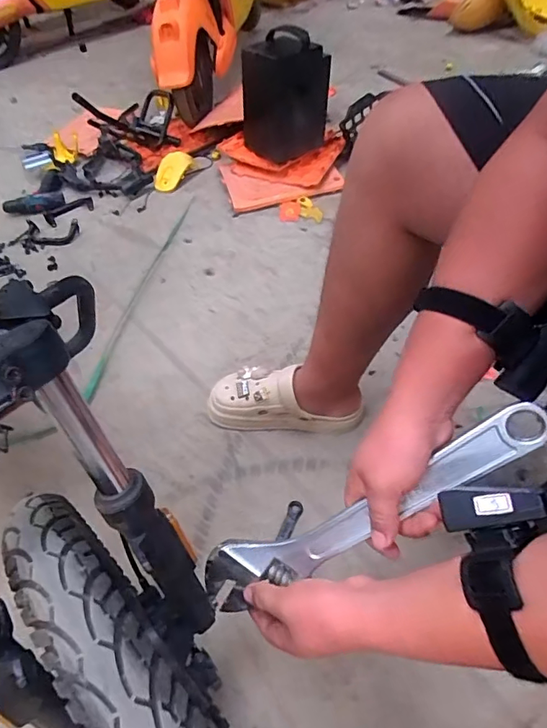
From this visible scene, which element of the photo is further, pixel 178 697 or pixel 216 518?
pixel 216 518

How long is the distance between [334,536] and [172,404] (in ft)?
1.65

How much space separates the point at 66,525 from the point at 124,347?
0.64 meters

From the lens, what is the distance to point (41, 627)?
0.30m

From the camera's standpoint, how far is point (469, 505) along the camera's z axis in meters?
0.38

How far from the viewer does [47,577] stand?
32.0 cm

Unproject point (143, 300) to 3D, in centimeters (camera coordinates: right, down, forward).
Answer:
(-30.6, -14.9, 107.1)

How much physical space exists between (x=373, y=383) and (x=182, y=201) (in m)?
0.82

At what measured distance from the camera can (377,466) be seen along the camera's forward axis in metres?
0.42

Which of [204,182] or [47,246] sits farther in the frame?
[204,182]

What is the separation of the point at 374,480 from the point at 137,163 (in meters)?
1.33

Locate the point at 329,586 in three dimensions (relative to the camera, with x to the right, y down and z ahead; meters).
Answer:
(0.045, 0.194, 0.433)

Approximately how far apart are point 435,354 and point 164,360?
2.128 feet

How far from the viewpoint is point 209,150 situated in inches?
61.09

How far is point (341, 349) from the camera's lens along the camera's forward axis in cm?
71.3

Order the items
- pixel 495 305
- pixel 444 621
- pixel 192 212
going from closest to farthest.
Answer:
1. pixel 444 621
2. pixel 495 305
3. pixel 192 212

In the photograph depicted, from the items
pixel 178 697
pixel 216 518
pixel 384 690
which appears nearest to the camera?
pixel 178 697

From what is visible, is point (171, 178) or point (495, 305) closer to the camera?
point (495, 305)

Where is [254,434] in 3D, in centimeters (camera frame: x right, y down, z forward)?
(-4.0, 12.5, 85.6)

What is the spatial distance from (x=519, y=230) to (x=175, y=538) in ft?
1.21

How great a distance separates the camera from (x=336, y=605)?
416mm

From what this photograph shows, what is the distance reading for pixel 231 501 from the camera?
0.78 meters

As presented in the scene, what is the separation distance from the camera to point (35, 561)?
330mm
